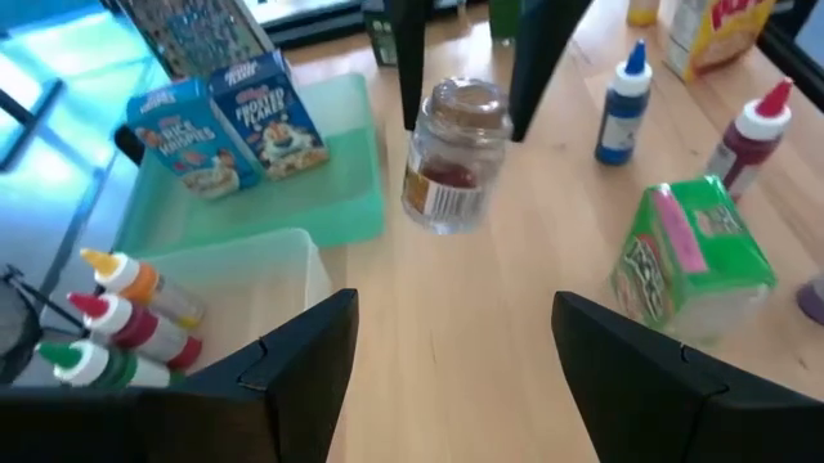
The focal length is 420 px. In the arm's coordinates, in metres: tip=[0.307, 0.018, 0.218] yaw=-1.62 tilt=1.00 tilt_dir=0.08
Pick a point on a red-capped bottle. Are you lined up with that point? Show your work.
Red-capped bottle: at (753, 134)
Where the gripper would land if it went straight down: (493, 455)
Error right in the picture ≈ 0.206 m
Error up in the picture ≈ 0.181 m
Picture right, in the arm's axes = (cos(yaw), sin(yaw)) = (cos(-1.62), sin(-1.62)) = (-0.049, -0.999)
Picture up, in the arm's axes = (-sin(yaw), cos(yaw)) = (0.999, -0.049)
Move = error right × picture right + error up × picture up = 0.206 × (-0.049, -0.999) + 0.181 × (0.999, -0.049) = (0.171, -0.215) m
Target = tip + move = (0.307, 0.018) + (0.171, -0.215) = (0.478, -0.197) m
Length of the move = √(0.171² + (-0.215)²) = 0.275 m
Lined up (within 0.02 m)? 0.275 ≥ 0.02, so no
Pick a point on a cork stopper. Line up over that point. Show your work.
Cork stopper: at (468, 100)
Where the gripper would land if it went straight down: (493, 455)
Error right in the picture ≈ 0.010 m (measured in the arm's xy plane; from this camera angle, the point appears left of the landing spot)
Error up in the picture ≈ 0.084 m
Picture right, in the arm's axes = (cos(yaw), sin(yaw)) = (cos(-1.62), sin(-1.62)) = (-0.049, -0.999)
Picture up, in the arm's axes = (-sin(yaw), cos(yaw)) = (0.999, -0.049)
Move = error right × picture right + error up × picture up = 0.010 × (-0.049, -0.999) + 0.084 × (0.999, -0.049) = (0.083, -0.014) m
Target = tip + move = (0.307, 0.018) + (0.083, -0.014) = (0.390, 0.004) m
Length of the move = √(0.083² + (-0.014)²) = 0.084 m
Lined up already (within 0.02 m)? 0.084 ≥ 0.02, so no
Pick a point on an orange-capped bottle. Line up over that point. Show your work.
Orange-capped bottle: at (130, 278)
Where the gripper would land if it went straight down: (493, 455)
Error right in the picture ≈ -0.266 m
Error up in the picture ≈ 0.116 m
Picture right, in the arm's axes = (cos(yaw), sin(yaw)) = (cos(-1.62), sin(-1.62)) = (-0.049, -0.999)
Picture up, in the arm's axes = (-sin(yaw), cos(yaw)) = (0.999, -0.049)
Move = error right × picture right + error up × picture up = -0.266 × (-0.049, -0.999) + 0.116 × (0.999, -0.049) = (0.129, 0.260) m
Target = tip + move = (0.307, 0.018) + (0.129, 0.260) = (0.436, 0.278) m
Length of the move = √(0.129² + 0.260²) = 0.290 m
Lined up already (within 0.02 m)? 0.290 ≥ 0.02, so no
